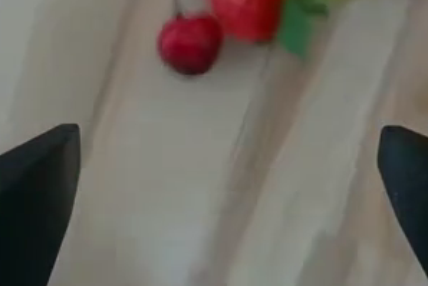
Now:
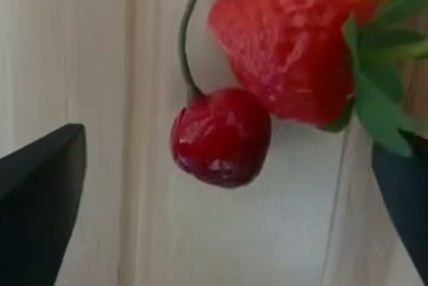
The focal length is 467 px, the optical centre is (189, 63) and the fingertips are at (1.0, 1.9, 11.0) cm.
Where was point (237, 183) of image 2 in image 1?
[193, 74]
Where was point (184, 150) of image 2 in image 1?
[164, 46]
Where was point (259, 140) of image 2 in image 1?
[213, 49]
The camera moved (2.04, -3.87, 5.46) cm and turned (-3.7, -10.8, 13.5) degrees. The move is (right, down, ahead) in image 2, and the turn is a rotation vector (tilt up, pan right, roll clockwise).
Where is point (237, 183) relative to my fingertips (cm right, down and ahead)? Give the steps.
Same point in image 1: (193, 74)
Lens distortion: small
Without the rotation = (193, 74) rotated by (3.7, 10.8, -13.5) degrees = (280, 32)
Parallax in y = 32 - 183 = -151 px
Pixels from centre = 32 - 63 = -31 px
Depth = (focal length * move down - pixels from centre * move ahead) / parallax = (467 * (-3.87) - (-31) * 5.46) / (-151) = (-1807.29 - (-169.26)) / (-151) = -1638.03 / (-151) = 10.8 cm
Right of the camera = (x - centre x) * depth / focal length = (237 - 189) * 10.8 / 467 = 1.1 cm
Down from the camera = (y - centre y) * depth / focal length = (183 - 63) * 10.8 / 467 = 2.8 cm
Offset = (right, down, depth) - fingertips = (1.1, 2.8, 10.8) - (1.0, 1.9, 11.0) = (0.1, 0.9, -0.2) cm
If I closed now, would that point be between the fingertips? yes
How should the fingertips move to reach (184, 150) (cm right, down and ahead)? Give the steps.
Same point in image 1: (164, 46)
Lens distortion: small
Without the rotation = (164, 46) rotated by (3.7, 10.8, -13.5) degrees = (245, 12)
Parallax in y = 12 - 150 = -138 px
Pixels from centre = 12 - 63 = -51 px
Depth = (focal length * move down - pixels from centre * move ahead) / parallax = (467 * (-3.87) - (-51) * 5.46) / (-138) = (-1807.29 - (-278.46)) / (-138) = -1528.83 / (-138) = 11.1 cm
Right of the camera = (x - centre x) * depth / focal length = (184 - 189) * 11.1 / 467 = -0.1 cm
Down from the camera = (y - centre y) * depth / focal length = (150 - 63) * 11.1 / 467 = 2.1 cm
Offset = (right, down, depth) - fingertips = (-0.1, 2.1, 11.1) - (1.0, 1.9, 11.0) = (-1.1, 0.2, 0.1) cm
If I closed now, would that point be between the fingertips? yes
